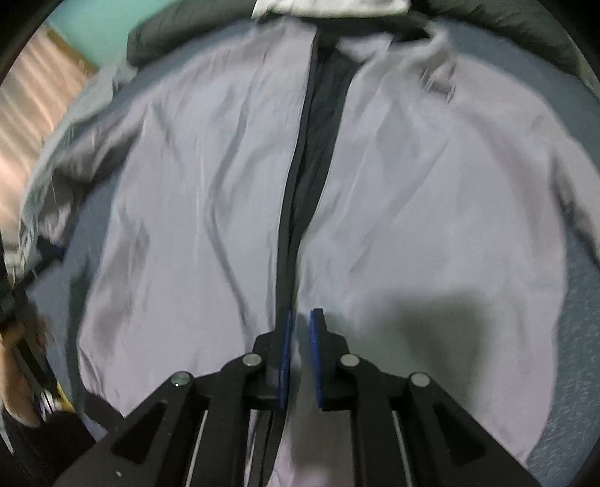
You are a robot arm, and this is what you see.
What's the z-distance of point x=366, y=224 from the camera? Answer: around 12.3cm
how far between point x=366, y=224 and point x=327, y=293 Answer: around 4.4cm
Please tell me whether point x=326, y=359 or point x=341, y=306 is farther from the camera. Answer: point x=341, y=306
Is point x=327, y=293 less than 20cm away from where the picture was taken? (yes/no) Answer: yes
